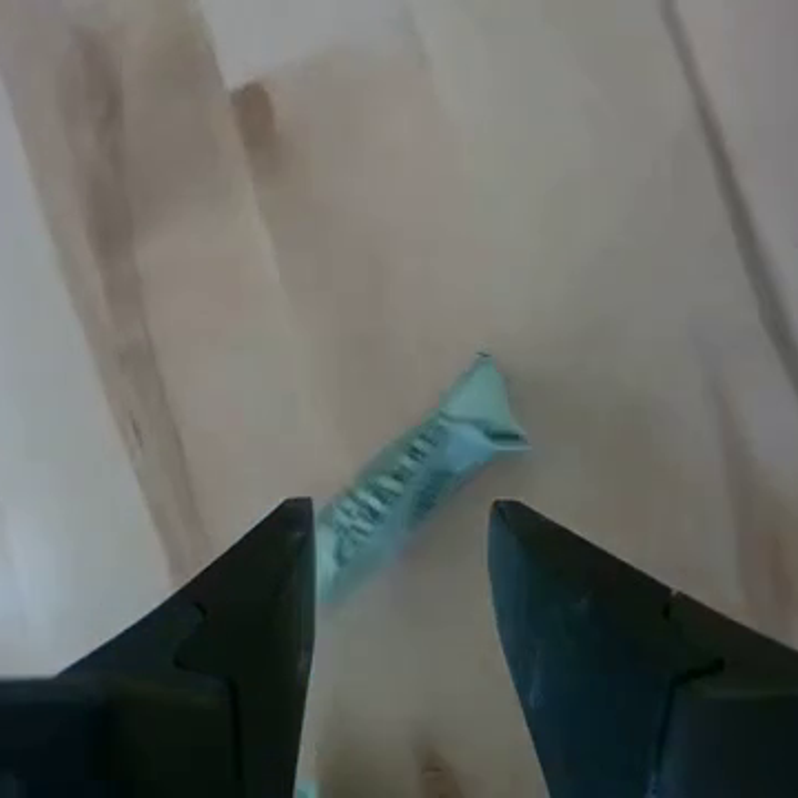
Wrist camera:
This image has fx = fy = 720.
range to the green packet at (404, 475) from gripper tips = 2.7 cm
